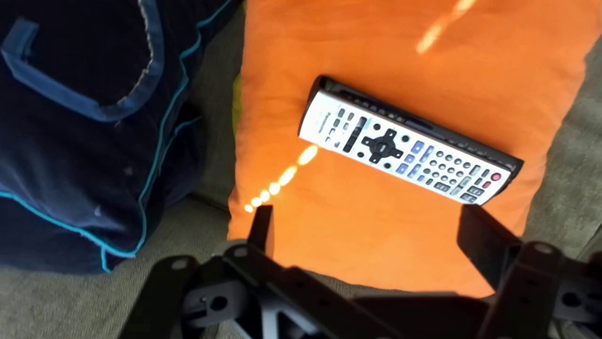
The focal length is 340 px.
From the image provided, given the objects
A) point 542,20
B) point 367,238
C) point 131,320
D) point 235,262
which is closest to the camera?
point 131,320

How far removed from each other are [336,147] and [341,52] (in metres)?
0.091

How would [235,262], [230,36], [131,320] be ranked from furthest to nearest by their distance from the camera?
[230,36] > [235,262] > [131,320]

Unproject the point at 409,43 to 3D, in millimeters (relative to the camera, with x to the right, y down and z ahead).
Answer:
(97, -117, 314)

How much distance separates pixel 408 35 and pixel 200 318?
0.295m

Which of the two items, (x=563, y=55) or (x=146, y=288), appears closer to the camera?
(x=146, y=288)

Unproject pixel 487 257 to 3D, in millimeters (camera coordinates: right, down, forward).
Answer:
(72, 33, 135)

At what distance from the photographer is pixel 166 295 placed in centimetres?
9.4

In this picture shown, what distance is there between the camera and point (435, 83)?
0.320m

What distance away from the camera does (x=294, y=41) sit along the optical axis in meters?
0.334

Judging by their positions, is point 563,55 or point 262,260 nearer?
point 262,260

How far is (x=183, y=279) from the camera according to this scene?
3.95 inches

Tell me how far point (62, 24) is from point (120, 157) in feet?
0.407

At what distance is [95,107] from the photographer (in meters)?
0.315

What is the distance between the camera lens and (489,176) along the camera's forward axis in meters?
0.299

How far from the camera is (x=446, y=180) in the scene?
31.2 centimetres

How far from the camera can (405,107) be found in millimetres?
331

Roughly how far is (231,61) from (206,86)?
5.8cm

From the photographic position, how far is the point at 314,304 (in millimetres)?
84

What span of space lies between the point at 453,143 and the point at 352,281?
0.233 meters

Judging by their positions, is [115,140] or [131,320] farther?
[115,140]

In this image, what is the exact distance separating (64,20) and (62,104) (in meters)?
0.076

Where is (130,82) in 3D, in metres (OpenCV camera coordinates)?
(-0.172, -0.090, 0.344)
